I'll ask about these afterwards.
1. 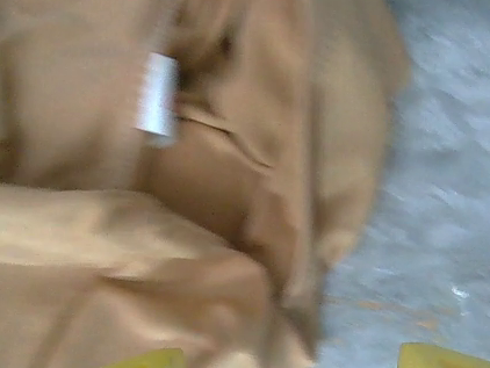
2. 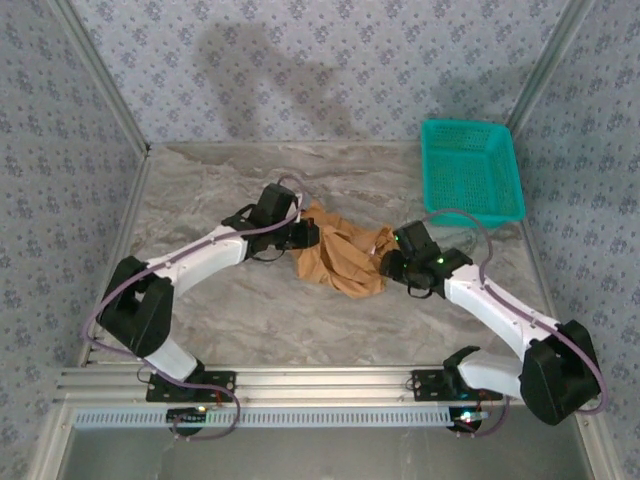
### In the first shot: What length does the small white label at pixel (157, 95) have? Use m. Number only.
0.031

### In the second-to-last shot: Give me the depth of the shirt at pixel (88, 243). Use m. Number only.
0.142

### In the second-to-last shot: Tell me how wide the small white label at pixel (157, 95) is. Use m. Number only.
0.012

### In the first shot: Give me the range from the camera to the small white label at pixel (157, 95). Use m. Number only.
0.150

